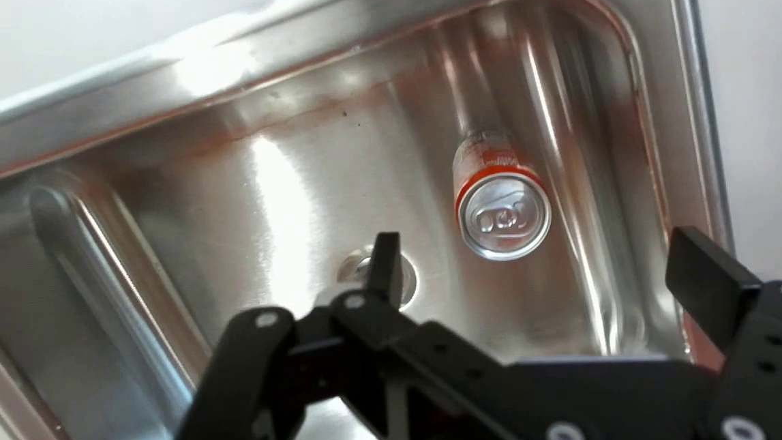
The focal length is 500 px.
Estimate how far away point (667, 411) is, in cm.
8.4
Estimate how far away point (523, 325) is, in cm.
40.6
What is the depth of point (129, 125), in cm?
25.4
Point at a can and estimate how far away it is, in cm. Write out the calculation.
Position in the image: (501, 200)
Endpoints: (455, 209), (539, 181)
Size in the image = √((539 - 455)² + (209 - 181)²) = 89 px
Physical size ≈ 4.9 cm
Depth = focal length · physical size / size in the image = 500 · 4.9 / 89 = 27.5 cm
